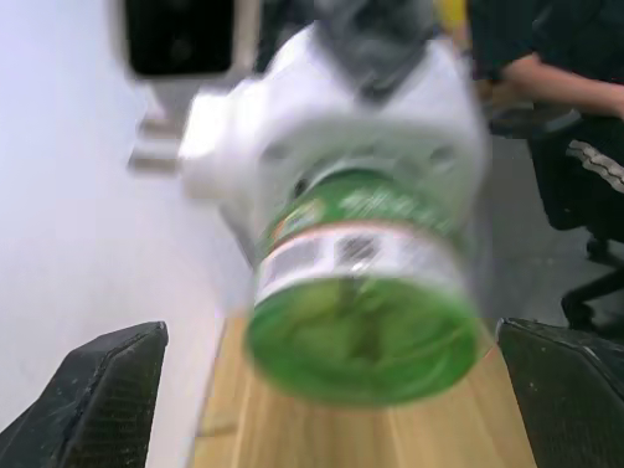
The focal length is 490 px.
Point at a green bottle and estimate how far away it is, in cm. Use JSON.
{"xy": [339, 253], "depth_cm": 8.8}
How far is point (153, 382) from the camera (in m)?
0.092
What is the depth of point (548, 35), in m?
0.885
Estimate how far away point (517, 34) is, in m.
0.891
